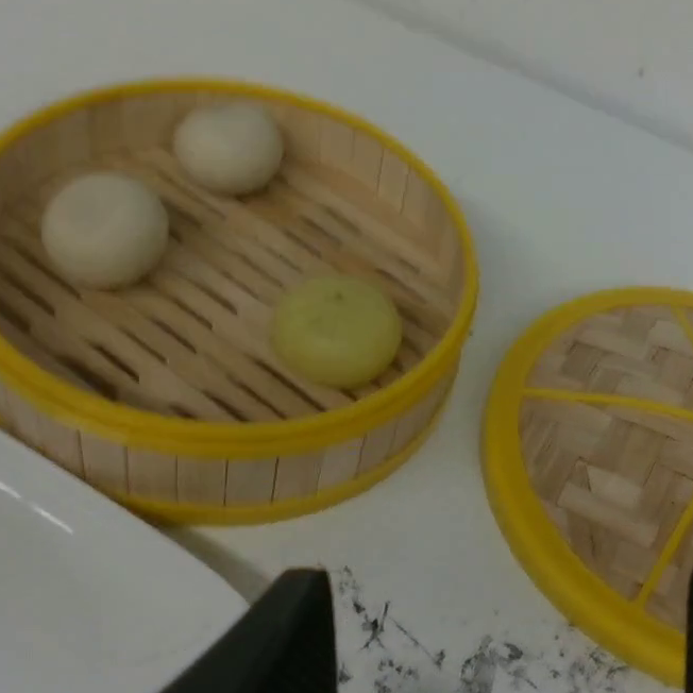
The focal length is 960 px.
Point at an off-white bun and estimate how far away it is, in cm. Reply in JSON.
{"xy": [106, 227], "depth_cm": 41.1}
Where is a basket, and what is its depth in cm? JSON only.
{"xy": [135, 382], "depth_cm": 40.1}
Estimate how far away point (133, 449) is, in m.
0.353
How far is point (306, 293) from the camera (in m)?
0.409
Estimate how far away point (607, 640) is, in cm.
39.5
